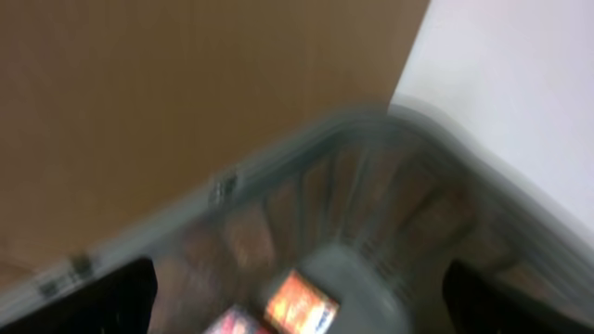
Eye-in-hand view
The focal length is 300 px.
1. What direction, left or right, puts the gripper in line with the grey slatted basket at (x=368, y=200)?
Pretty sure it's right.
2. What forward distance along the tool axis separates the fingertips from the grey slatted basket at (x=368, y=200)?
Close to 20.5 cm.
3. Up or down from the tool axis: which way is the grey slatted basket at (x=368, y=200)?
You'd move down.
